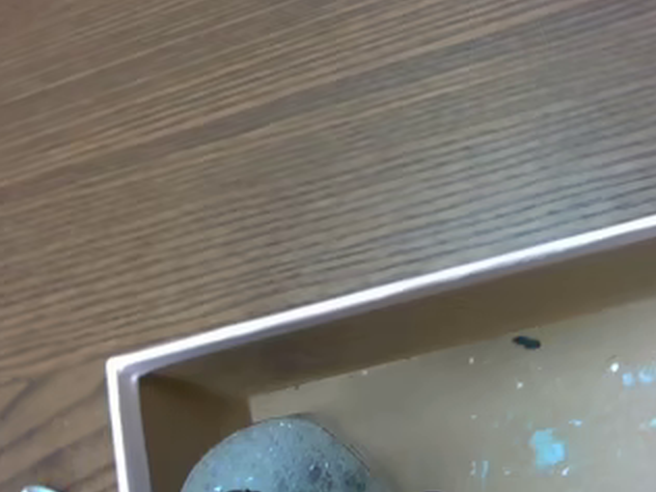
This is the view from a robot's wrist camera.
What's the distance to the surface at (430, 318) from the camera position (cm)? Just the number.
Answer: 18.2
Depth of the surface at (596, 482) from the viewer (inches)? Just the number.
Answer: 8.6
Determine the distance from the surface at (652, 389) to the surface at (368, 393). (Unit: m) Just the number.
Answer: 0.097
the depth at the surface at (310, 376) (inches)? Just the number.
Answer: 9.4
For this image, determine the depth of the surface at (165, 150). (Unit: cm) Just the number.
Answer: 29.3
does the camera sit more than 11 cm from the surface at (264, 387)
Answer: yes
